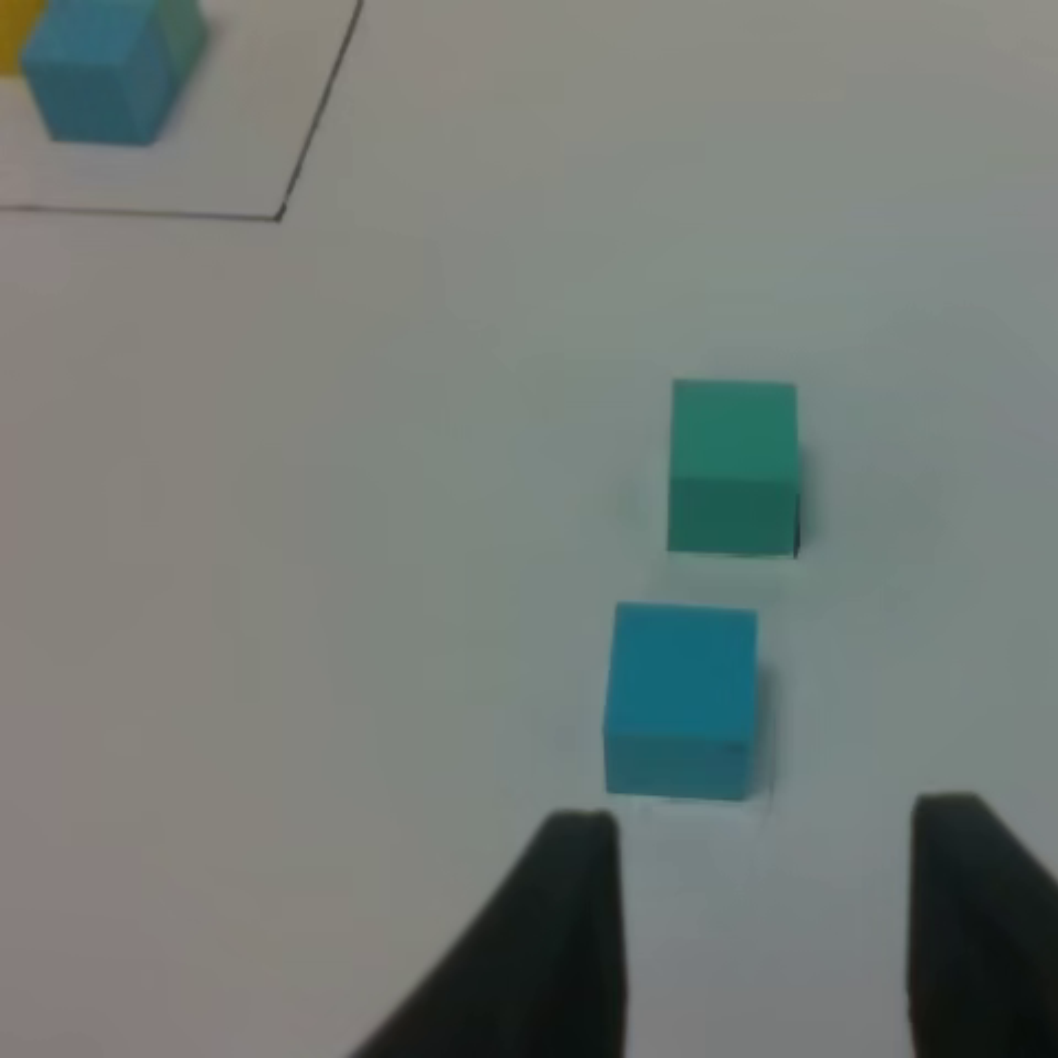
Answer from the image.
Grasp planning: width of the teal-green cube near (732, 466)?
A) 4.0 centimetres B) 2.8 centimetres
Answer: A
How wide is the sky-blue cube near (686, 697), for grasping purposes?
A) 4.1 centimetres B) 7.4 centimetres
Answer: A
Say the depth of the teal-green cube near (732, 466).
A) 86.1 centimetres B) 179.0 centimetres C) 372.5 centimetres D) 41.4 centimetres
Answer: D
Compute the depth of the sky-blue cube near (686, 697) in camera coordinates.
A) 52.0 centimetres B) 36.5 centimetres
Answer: B
